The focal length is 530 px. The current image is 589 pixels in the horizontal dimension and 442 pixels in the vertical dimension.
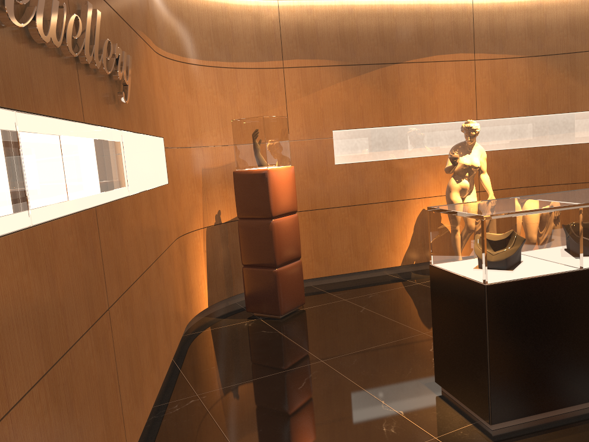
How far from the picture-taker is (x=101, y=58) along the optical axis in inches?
107

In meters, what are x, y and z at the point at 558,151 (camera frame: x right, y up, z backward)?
(3.46, 0.91, -6.87)

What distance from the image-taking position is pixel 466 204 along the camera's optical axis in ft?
10.7

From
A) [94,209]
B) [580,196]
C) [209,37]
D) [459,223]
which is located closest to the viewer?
[94,209]

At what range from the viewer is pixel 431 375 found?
12.2ft

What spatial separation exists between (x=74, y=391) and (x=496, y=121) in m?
6.17

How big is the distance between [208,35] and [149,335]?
3.40m

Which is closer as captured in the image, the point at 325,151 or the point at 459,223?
the point at 459,223

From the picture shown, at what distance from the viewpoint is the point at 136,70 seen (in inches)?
150

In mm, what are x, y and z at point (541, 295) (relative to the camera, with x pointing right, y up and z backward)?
(1365, -414, -2902)

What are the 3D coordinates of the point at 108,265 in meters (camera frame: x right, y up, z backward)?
(-0.95, -0.23, -2.70)

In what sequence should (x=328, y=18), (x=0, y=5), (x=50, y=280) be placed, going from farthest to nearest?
(x=328, y=18), (x=50, y=280), (x=0, y=5)

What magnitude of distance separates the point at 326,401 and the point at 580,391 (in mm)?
1517

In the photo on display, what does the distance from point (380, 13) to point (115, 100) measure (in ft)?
13.6

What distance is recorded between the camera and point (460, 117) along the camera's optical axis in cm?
667

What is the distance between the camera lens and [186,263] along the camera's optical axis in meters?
5.09

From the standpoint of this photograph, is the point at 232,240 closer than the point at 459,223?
No

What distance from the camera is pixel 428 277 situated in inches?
252

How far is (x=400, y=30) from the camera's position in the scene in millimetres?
6348

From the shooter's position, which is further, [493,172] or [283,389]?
[493,172]

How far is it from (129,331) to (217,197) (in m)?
2.84

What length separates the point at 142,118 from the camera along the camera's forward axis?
12.6 ft

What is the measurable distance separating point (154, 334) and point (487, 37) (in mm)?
5493
